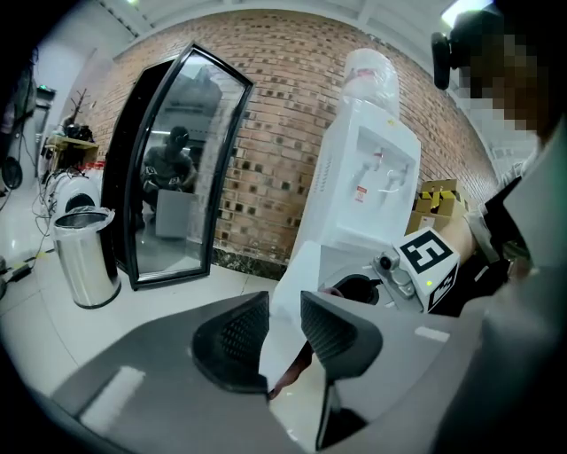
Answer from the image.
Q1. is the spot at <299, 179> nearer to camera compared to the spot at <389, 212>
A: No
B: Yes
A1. A

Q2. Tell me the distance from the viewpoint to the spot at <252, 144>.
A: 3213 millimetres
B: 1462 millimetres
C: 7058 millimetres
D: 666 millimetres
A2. D

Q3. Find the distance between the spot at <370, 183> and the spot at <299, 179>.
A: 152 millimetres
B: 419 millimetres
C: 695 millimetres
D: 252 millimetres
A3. B

